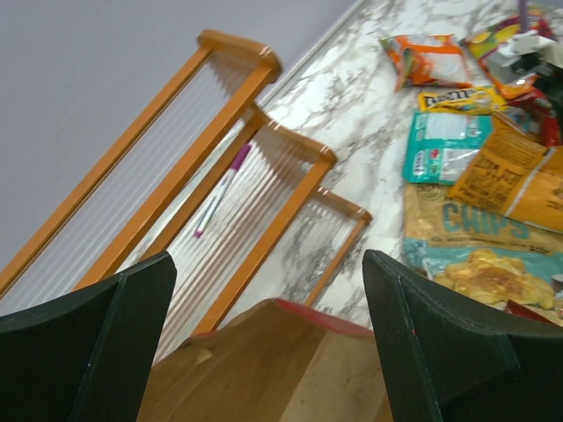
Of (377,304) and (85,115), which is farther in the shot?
(85,115)

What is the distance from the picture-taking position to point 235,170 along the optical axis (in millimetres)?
451

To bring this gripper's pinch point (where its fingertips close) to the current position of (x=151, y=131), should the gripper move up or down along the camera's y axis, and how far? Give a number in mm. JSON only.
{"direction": "up", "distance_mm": 102}

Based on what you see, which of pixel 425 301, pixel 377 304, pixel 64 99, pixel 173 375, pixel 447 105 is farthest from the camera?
pixel 447 105

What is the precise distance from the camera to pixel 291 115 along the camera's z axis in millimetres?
682

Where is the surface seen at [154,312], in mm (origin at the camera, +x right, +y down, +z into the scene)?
(-47, 35, 124)

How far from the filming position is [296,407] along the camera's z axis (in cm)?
45.8

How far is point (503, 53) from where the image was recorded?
348 millimetres

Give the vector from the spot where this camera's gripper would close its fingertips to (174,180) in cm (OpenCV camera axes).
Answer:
(-8.9, -4.9, 15.2)

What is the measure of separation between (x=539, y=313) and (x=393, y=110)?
1.277ft

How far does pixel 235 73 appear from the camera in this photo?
0.356 m

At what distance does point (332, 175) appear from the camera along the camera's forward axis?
59.8 centimetres

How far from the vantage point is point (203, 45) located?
36.2 cm

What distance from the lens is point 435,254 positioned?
1.548 feet

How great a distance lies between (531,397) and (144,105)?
23.57 inches

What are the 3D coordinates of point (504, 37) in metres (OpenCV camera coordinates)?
(0.372, -0.302, 0.577)

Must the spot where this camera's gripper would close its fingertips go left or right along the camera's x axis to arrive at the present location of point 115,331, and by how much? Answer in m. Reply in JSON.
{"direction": "left", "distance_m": 0.040}

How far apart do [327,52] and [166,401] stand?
694 millimetres

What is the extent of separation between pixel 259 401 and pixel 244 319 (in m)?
0.217

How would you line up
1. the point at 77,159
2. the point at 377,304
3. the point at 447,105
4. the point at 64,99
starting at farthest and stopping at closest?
1. the point at 447,105
2. the point at 77,159
3. the point at 64,99
4. the point at 377,304

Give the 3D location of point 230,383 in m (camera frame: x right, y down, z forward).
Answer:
(-0.058, 0.182, 0.371)

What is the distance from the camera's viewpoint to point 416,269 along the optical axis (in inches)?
17.85

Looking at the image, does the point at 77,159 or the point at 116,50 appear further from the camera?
the point at 77,159

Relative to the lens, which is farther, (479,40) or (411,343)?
(479,40)

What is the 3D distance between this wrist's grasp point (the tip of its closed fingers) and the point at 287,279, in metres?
0.399

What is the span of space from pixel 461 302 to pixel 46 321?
9.7cm

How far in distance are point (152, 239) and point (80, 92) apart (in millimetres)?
228
